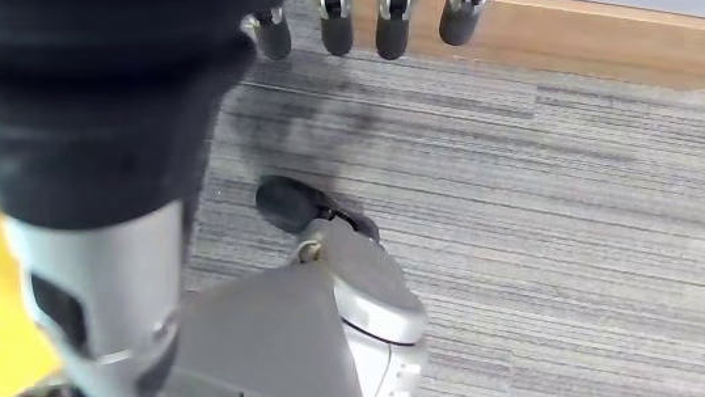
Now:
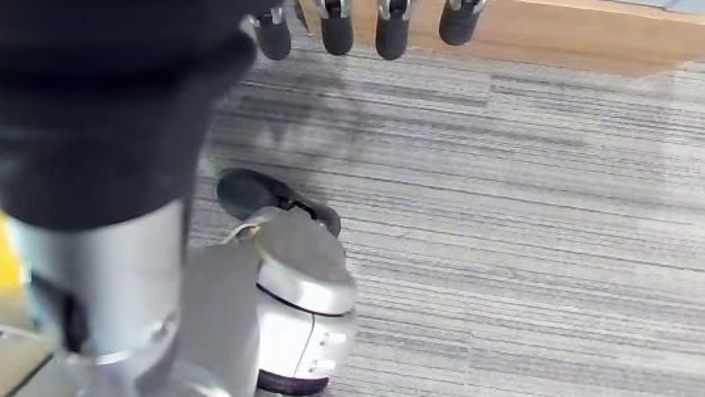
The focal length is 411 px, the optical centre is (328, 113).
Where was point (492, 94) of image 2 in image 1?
[537, 106]
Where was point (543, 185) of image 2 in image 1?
[590, 201]
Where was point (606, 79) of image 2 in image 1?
[657, 92]
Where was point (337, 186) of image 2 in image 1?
[375, 196]
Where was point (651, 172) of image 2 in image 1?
[702, 190]
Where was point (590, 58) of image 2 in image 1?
[644, 71]
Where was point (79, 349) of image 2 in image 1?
on the gripper
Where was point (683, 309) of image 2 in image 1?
out of view
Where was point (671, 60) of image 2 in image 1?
out of view
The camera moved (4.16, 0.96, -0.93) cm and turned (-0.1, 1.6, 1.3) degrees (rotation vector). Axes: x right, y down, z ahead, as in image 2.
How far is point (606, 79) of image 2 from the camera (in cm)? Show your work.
Same point in image 1: (657, 92)
Lens distortion: small
With the camera's turn undone = (657, 92) rotated by (0.1, -1.6, -1.3) degrees = (638, 85)
Shift in x = 638 − 606 = 32 px
Pixels from centre = 638 − 328 = 310 px
Depth = (focal length × move right − pixels from centre × move ahead) / shift = (411 × 4.16 − 310 × (-0.93)) / 32 = (1709.76 − (-288.3)) / 32 = 1998.06 / 32 = 62.4 cm
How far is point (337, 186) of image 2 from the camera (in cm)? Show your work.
Same point in image 1: (375, 196)
Lens distortion: small
With the camera's turn undone = (375, 196) rotated by (0.1, -1.6, -1.3) degrees = (365, 194)
Shift in x = 365 − 337 = 28 px
Pixels from centre = 365 − 328 = 37 px
Depth = (focal length × move right − pixels from centre × move ahead) / shift = (411 × 4.16 − 37 × (-0.93)) / 28 = (1709.76 − (-34.41)) / 28 = 1744.17 / 28 = 62.3 cm
